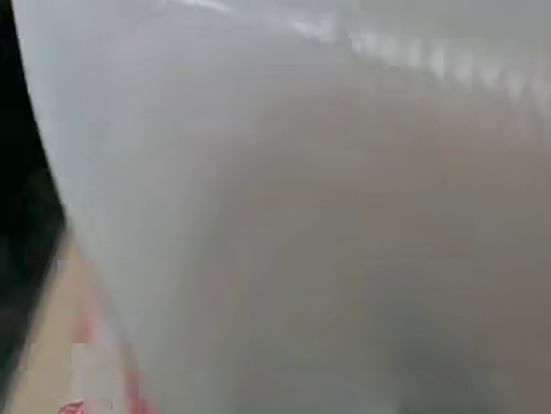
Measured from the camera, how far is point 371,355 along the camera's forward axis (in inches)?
3.64

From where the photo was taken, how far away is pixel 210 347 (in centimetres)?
10.4

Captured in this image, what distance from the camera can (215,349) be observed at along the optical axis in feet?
0.338

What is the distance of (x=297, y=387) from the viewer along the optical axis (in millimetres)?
86

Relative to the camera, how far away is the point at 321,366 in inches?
3.53

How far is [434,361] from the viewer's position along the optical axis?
9.7 cm

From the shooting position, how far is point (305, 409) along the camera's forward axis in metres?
0.078

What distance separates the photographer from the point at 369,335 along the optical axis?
9.8 cm

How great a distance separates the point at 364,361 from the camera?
9.1 centimetres
